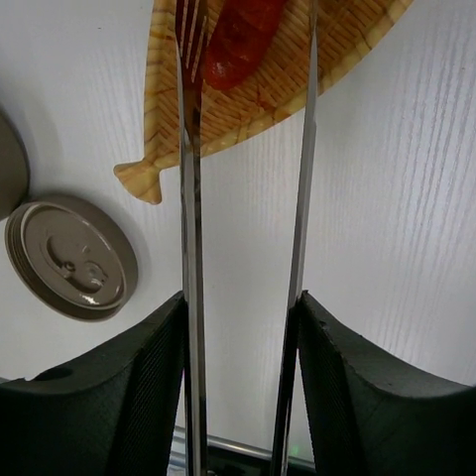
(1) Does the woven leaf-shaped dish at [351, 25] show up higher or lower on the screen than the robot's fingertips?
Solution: Higher
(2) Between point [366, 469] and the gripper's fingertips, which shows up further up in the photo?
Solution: The gripper's fingertips
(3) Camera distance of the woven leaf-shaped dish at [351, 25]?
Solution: About 0.18m
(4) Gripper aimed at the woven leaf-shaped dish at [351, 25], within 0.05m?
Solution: No
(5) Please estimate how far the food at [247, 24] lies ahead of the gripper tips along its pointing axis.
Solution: About 0.12m
